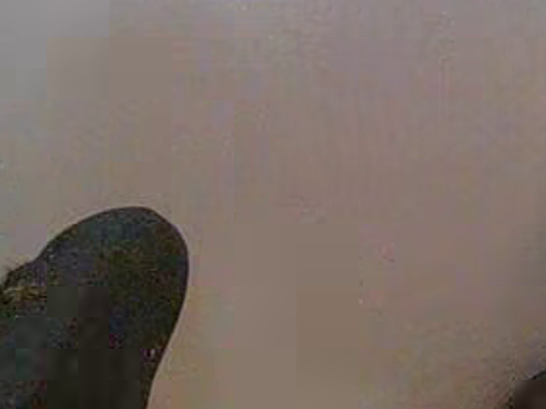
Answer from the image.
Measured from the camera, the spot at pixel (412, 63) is 41.1 centimetres away.
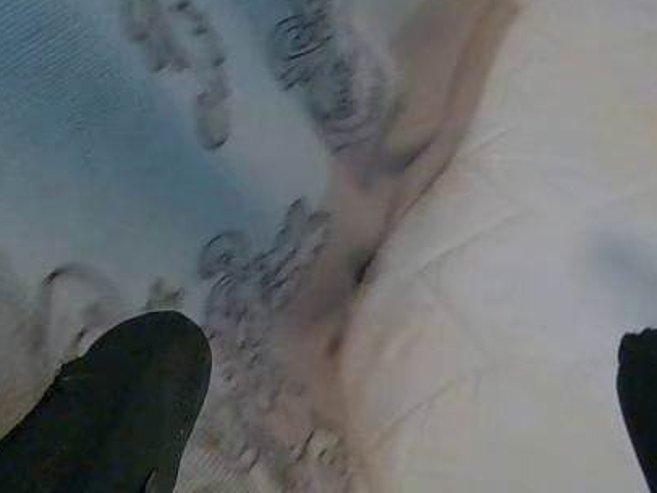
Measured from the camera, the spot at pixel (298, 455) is 25.0 centimetres away.
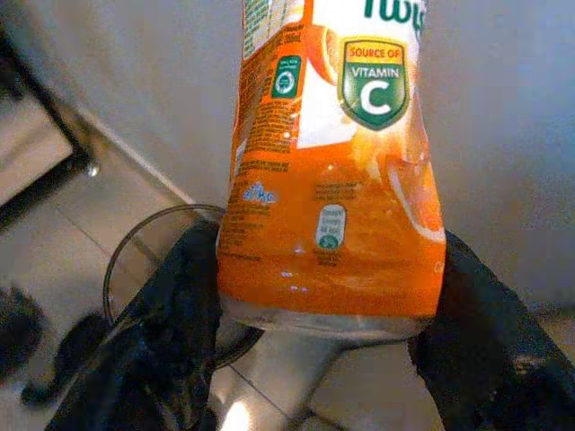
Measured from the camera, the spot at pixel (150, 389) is 6.0 centimetres away.
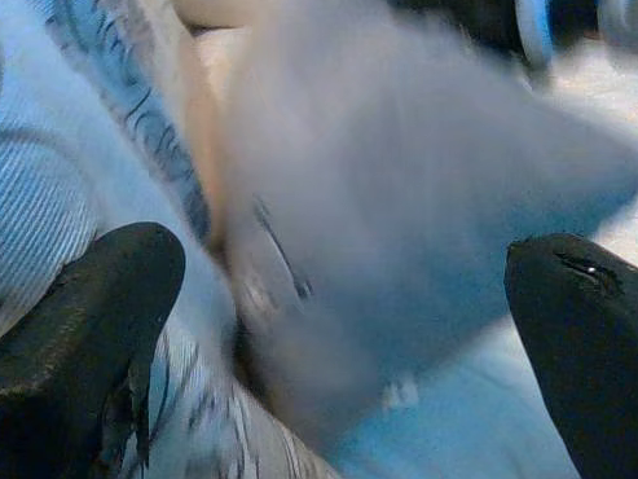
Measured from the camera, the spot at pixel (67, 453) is 6.4 centimetres away.
